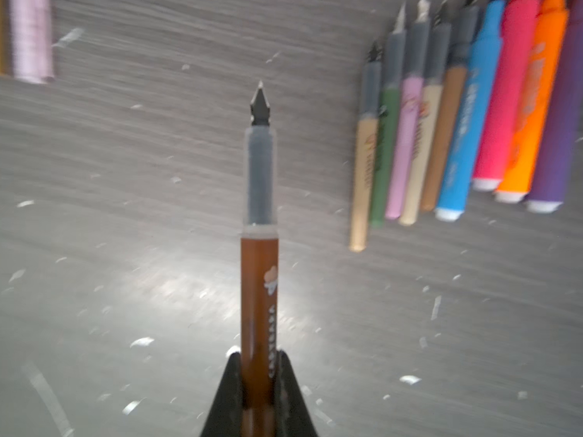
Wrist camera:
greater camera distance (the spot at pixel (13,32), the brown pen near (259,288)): spot at pixel (13,32)
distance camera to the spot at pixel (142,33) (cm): 16.2
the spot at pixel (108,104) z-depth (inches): 6.6
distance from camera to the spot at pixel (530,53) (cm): 16.2
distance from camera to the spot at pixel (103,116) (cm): 16.9
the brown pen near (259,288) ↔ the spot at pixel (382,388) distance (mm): 190
